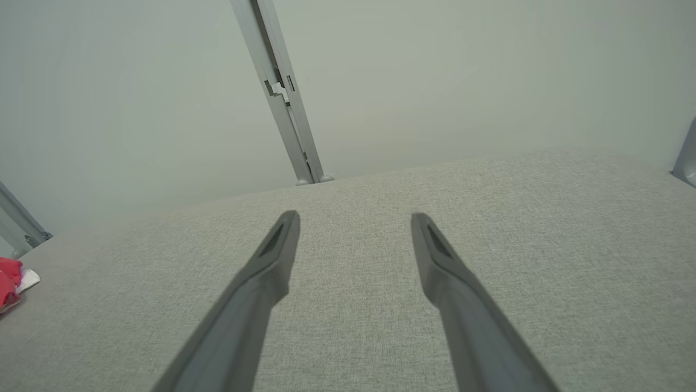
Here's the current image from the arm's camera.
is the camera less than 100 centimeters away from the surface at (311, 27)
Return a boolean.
True

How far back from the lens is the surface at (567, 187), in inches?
12.2 inches.

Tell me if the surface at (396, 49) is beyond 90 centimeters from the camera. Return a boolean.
False

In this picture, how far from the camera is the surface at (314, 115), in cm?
68.1 centimeters.

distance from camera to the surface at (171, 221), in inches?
17.6 inches.

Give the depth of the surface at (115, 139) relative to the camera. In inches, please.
29.1 inches.

